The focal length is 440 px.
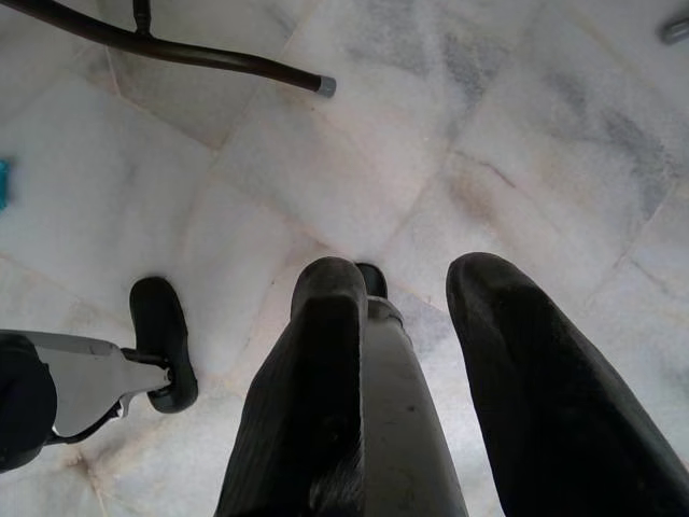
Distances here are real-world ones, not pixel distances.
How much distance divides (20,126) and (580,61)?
2.604 feet

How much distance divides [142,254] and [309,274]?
60.6cm

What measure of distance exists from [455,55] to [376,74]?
0.369 ft

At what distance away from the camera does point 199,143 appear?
620 mm

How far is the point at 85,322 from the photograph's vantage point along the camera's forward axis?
2.104 feet

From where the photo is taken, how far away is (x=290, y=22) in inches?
23.91

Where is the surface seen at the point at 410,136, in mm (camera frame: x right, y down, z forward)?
(92, -164, 608)

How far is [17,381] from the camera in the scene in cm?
29.6

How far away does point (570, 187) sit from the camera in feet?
1.978

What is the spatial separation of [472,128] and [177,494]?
2.231 ft

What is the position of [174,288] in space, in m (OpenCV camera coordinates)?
(-0.246, 0.049, 0.631)

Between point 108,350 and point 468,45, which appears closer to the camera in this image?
point 108,350

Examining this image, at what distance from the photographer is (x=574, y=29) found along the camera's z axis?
23.25 inches

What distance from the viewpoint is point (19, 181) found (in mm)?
636

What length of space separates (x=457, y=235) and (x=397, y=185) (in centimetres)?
10.8

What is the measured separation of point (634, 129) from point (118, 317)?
0.775 meters

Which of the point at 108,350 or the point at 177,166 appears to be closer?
the point at 108,350

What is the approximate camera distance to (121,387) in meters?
0.441

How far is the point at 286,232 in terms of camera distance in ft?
2.032

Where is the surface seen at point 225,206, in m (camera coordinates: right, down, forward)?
(-0.170, -0.068, 0.622)
